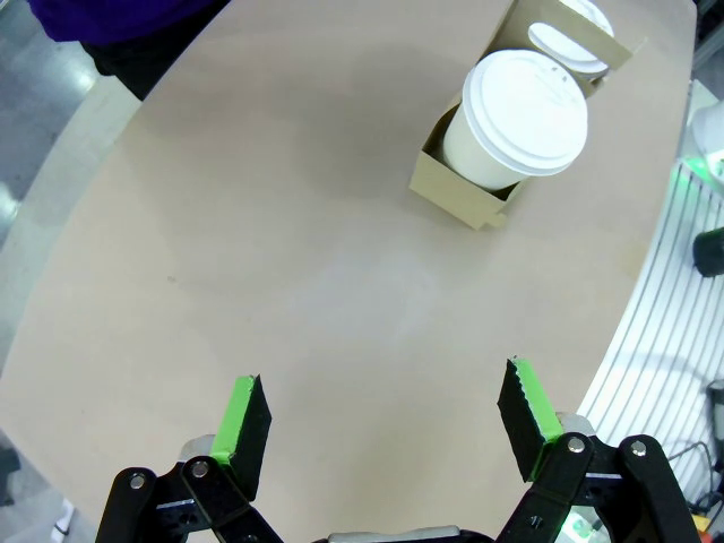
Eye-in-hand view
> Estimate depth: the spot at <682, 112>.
~0.432m.
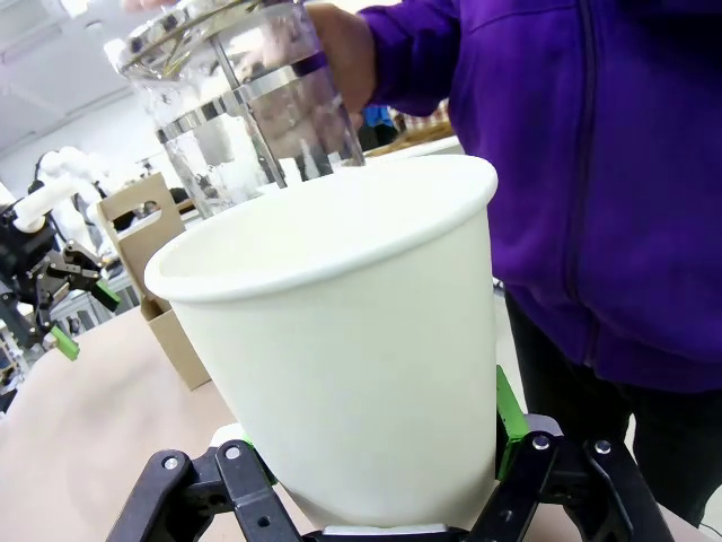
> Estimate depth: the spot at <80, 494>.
~0.283m.
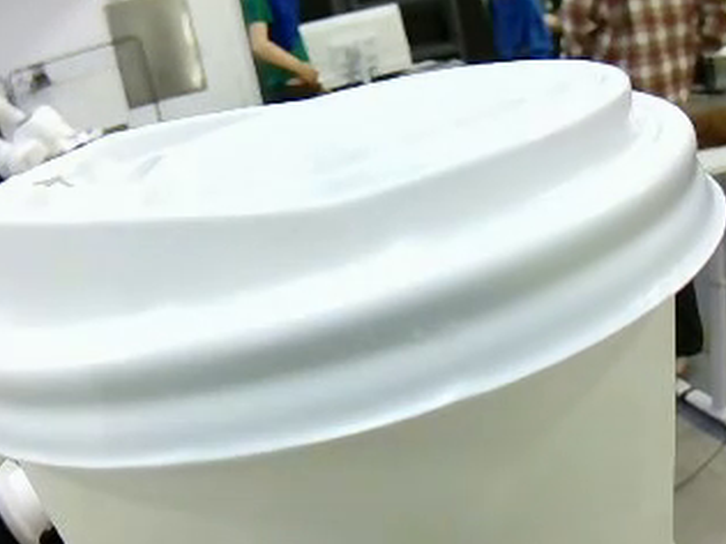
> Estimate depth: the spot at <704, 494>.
~2.042m.
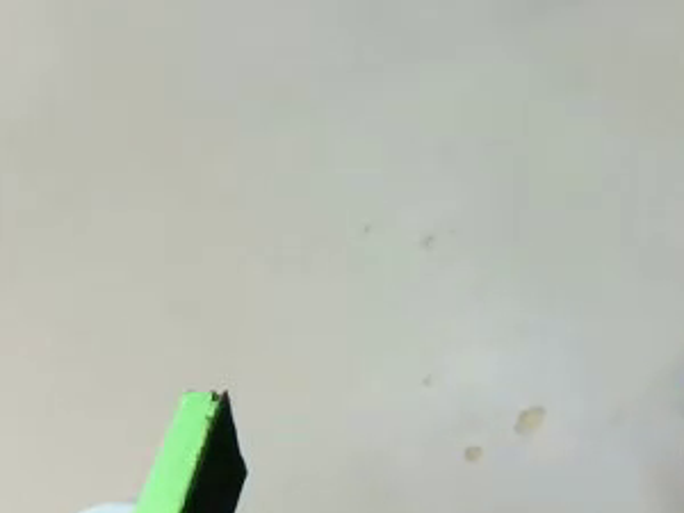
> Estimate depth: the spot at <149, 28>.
~0.408m.
